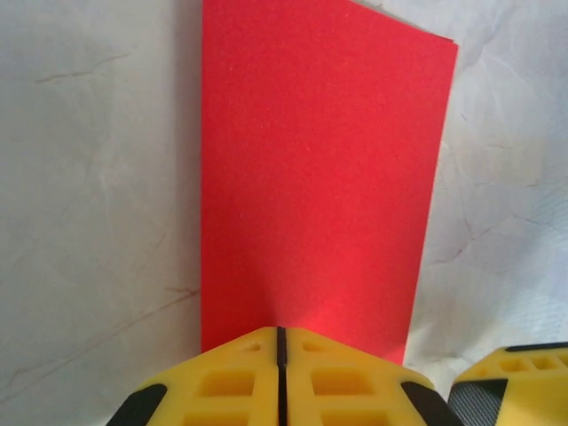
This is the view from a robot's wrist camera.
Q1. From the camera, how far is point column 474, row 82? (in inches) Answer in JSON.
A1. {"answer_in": 5.1}

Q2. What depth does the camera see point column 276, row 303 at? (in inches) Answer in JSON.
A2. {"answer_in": 3.9}

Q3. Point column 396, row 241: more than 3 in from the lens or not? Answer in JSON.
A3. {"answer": true}

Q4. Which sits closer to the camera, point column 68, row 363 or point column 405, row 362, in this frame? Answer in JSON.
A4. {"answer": "point column 68, row 363"}

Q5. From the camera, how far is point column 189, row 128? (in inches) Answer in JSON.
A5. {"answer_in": 3.0}

